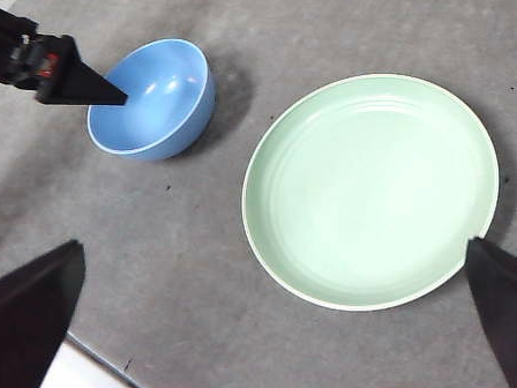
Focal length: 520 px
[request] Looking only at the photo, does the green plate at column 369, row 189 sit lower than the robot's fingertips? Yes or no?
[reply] No.
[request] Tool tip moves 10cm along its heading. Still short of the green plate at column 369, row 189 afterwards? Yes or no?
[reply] Yes
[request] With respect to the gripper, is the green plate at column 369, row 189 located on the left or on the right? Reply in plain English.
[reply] Right, that's it.
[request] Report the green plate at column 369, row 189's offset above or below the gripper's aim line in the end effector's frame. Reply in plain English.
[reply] The gripper should go 12.3cm down.
